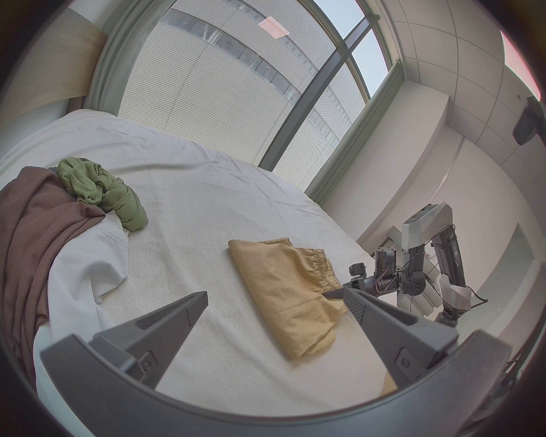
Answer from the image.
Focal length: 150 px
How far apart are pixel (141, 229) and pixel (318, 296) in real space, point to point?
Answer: Close to 36.8 cm.
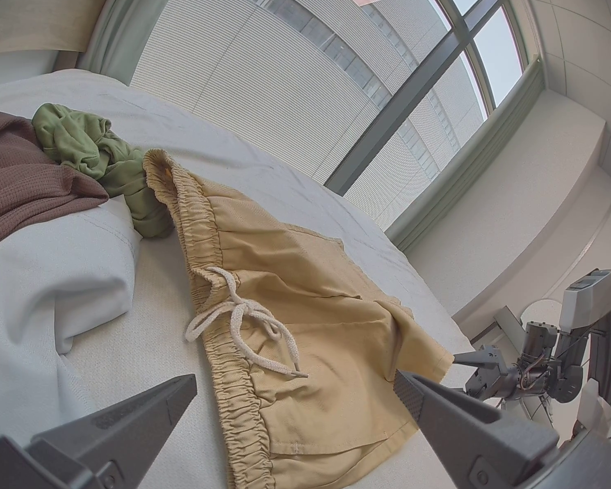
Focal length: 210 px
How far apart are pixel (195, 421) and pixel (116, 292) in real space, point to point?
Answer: Close to 10.3 cm.
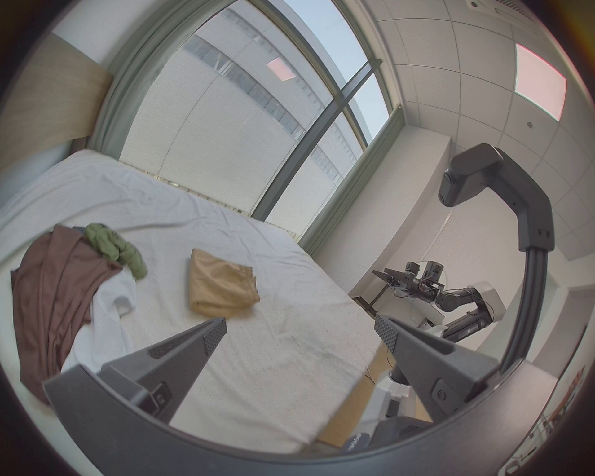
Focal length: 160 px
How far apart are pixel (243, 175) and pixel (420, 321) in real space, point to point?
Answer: Close to 310.7 cm.
